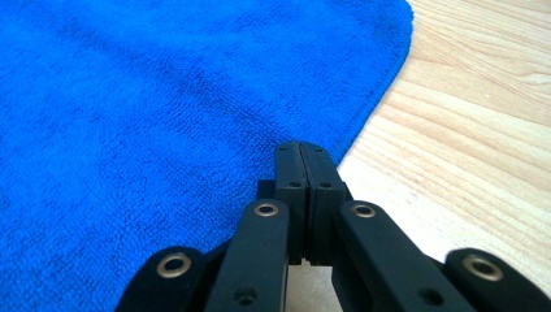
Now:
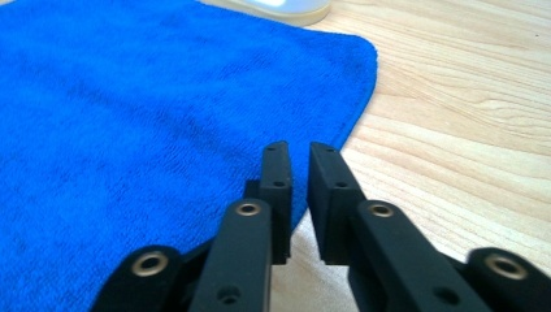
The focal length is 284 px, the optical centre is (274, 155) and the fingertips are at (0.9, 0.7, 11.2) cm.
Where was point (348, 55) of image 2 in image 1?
[380, 14]
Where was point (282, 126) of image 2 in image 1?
[302, 90]
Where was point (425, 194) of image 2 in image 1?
[461, 171]
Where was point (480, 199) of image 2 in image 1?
[521, 180]
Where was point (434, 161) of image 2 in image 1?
[472, 137]
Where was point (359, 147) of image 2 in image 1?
[390, 115]
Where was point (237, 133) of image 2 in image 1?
[251, 92]
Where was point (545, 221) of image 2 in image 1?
out of view
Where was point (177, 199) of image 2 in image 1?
[180, 162]
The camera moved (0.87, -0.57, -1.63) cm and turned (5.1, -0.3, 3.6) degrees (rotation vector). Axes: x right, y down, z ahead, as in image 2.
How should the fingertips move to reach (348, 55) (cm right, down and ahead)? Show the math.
Same point in image 1: (380, 14)
Lens distortion: small
Corrected for the turn = (380, 14) rotated by (-5.1, 0.3, -3.6) degrees = (370, 38)
Parallax in x = 370 - 348 = 22 px
Pixels from centre = 370 - 274 = 96 px
Depth = (focal length * move right - pixels from centre * move ahead) / parallax = (284 * 0.87 - 96 * (-1.63)) / 22 = (247.08 - (-156.48)) / 22 = 403.56 / 22 = 18.3 cm
Right of the camera = (x - centre x) * depth / focal length = (348 - 274) * 18.3 / 284 = 4.8 cm
Down from the camera = (y - centre y) * depth / focal length = (55 - 155) * 18.3 / 284 = -6.4 cm
From the fingertips = (right, down, depth) - fingertips = (4.8, -6.4, 18.3) - (0.9, 0.7, 11.2) = (3.9, -7.1, 7.1) cm
Between the fingers? no
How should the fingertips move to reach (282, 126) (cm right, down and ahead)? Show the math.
Same point in image 1: (302, 90)
Lens distortion: small
Corrected for the turn = (302, 90) rotated by (-5.1, 0.3, -3.6) degrees = (300, 114)
Parallax in x = 300 - 282 = 18 px
Pixels from centre = 300 - 274 = 26 px
Depth = (focal length * move right - pixels from centre * move ahead) / parallax = (284 * 0.87 - 26 * (-1.63)) / 18 = (247.08 - (-42.38)) / 18 = 289.46 / 18 = 16.1 cm
Right of the camera = (x - centre x) * depth / focal length = (282 - 274) * 16.1 / 284 = 0.5 cm
Down from the camera = (y - centre y) * depth / focal length = (126 - 155) * 16.1 / 284 = -1.6 cm
From the fingertips = (right, down, depth) - fingertips = (0.5, -1.6, 16.1) - (0.9, 0.7, 11.2) = (-0.4, -2.3, 4.9) cm
Between the fingers? no
